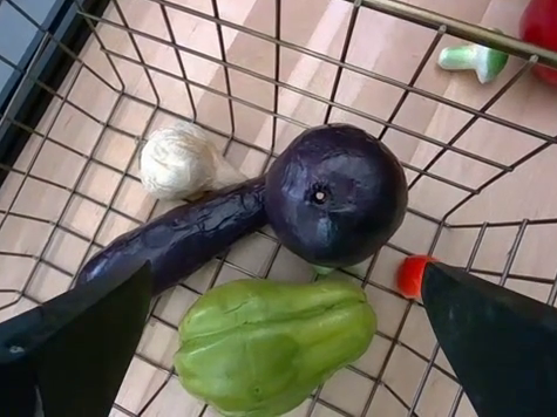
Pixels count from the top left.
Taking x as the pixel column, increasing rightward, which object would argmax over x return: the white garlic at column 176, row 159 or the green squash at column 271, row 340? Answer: The green squash.
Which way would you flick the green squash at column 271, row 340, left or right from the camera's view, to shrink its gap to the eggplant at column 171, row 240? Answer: Left.
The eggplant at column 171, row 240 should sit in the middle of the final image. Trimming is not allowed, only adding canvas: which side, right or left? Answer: Left.
